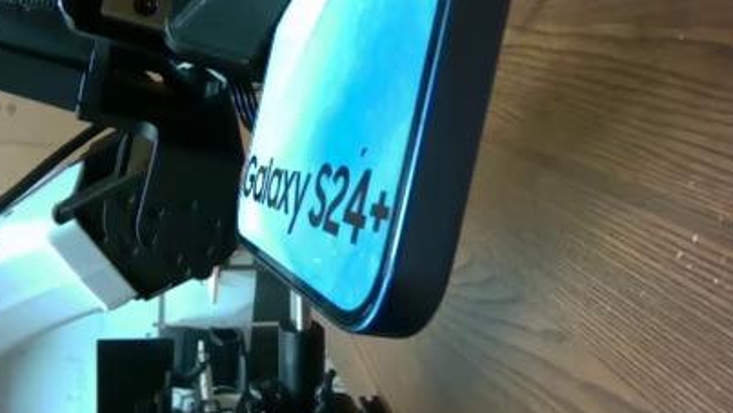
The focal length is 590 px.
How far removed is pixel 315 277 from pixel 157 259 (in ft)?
0.642

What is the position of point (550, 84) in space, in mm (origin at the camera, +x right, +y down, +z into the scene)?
(107, -72, 356)

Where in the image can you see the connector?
(284,333)

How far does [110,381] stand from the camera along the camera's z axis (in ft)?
9.702

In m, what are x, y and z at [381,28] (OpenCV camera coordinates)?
(0.002, -0.022, 0.073)

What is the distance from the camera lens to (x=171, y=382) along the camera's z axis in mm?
2806

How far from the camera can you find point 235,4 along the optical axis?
0.388 ft

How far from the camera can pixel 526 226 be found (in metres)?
0.373

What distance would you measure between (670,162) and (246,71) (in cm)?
20.7

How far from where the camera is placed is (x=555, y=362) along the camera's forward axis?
341 millimetres

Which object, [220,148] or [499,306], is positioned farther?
[499,306]

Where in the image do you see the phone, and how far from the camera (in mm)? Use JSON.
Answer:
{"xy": [375, 97], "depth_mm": 70}

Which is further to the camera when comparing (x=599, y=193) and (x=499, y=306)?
(x=499, y=306)

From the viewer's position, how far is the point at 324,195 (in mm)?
79

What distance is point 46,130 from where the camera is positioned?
2.700 feet

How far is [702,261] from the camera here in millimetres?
255

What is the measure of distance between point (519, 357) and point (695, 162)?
6.50 inches

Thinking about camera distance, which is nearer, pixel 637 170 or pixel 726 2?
pixel 726 2

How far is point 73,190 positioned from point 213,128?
0.069 metres
